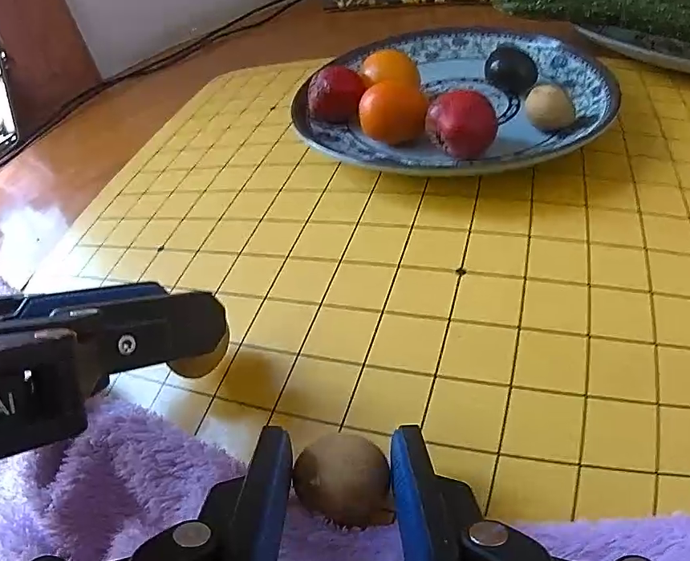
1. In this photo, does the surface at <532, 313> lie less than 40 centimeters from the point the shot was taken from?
Yes
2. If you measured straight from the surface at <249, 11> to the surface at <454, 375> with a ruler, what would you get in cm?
55.9 centimeters
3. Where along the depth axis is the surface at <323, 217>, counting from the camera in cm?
21.5 centimeters
